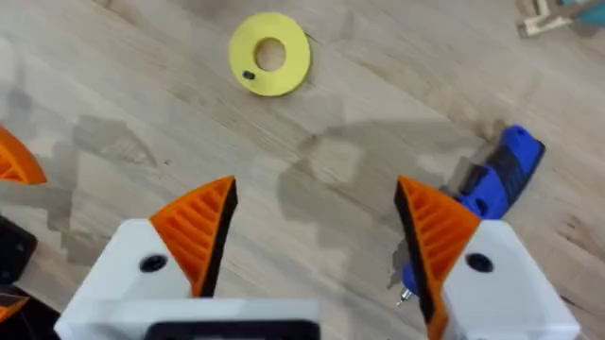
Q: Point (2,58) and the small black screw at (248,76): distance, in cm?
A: Best guess: 30.3cm.
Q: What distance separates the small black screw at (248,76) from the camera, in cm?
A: It's 37.0cm away.
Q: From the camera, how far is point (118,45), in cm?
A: Close to 40.1cm.
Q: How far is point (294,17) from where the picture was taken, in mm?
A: Point (294,17) sits about 386mm away.
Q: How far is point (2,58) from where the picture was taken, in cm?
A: Close to 41.0cm.
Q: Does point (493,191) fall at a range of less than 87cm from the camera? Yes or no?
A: Yes
